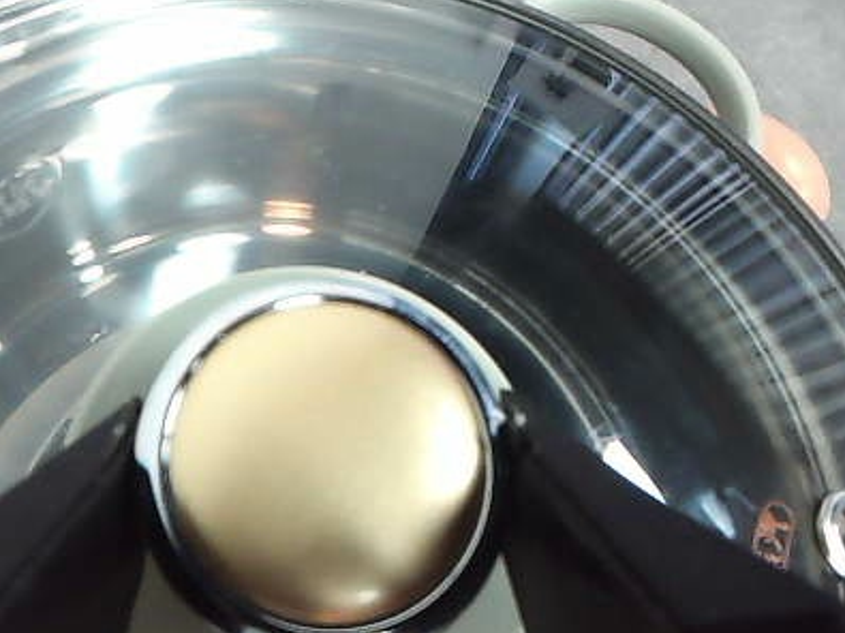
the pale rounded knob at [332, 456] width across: 3.6 cm.
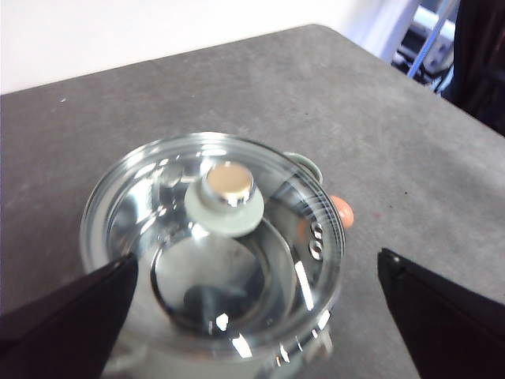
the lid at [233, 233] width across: 23.6 cm.
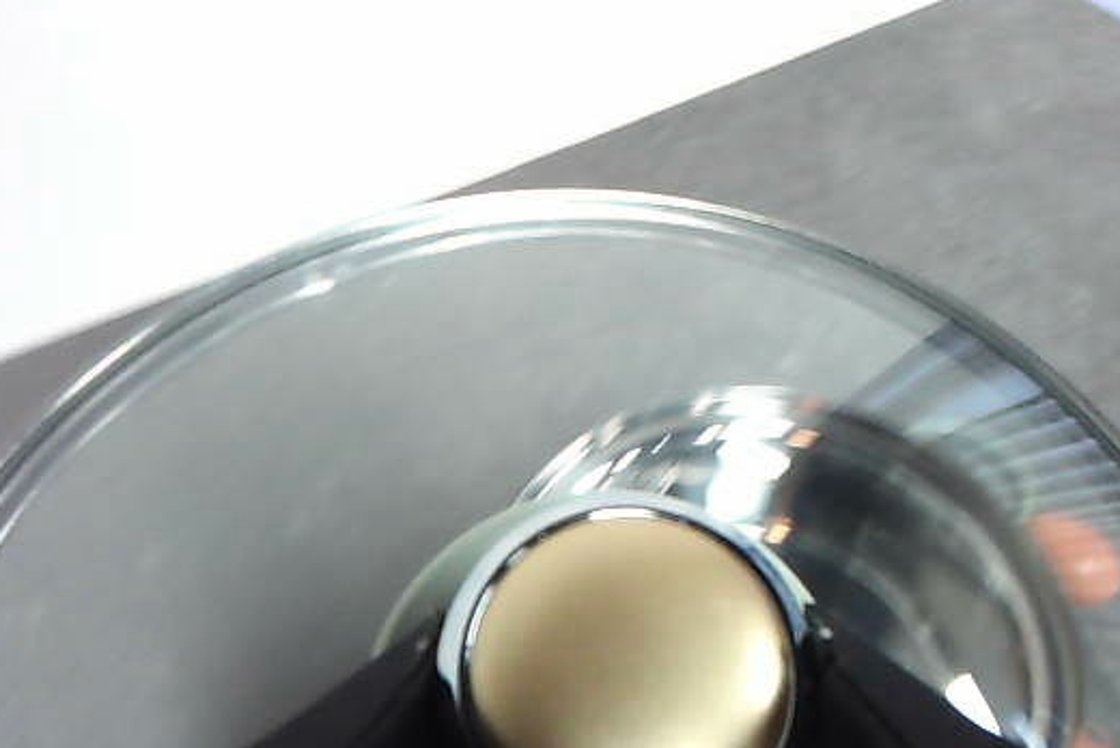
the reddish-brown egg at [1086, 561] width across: 1.1 cm.
